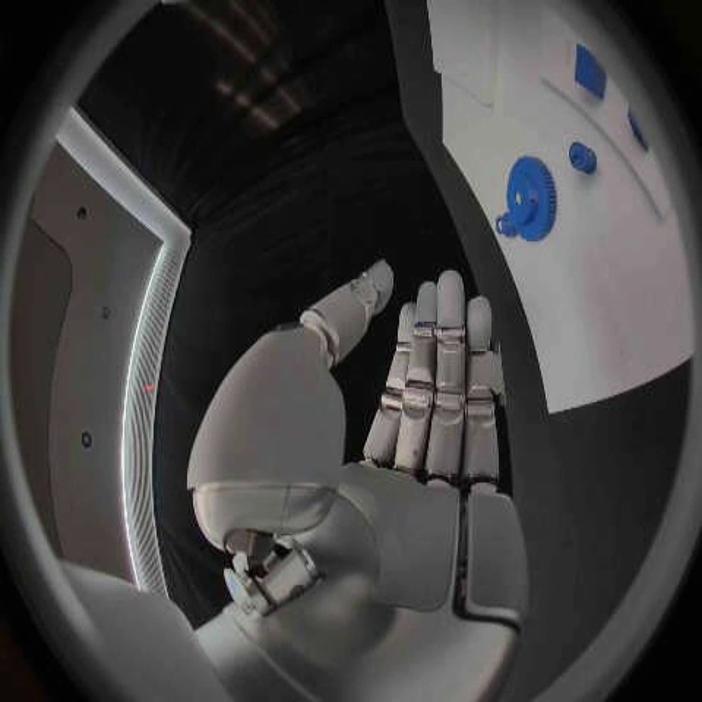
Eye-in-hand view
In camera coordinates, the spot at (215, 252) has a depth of 100.9 cm.
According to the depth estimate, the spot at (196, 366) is 82.9 cm from the camera.
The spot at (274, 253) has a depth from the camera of 81.3 cm.
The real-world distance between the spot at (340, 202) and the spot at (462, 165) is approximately 61.8 cm.
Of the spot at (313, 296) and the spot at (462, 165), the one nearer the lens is the spot at (462, 165).
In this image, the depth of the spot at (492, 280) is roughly 26.2 cm.
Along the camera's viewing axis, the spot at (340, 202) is 73.5 cm out.
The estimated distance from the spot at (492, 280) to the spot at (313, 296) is 56.5 cm.
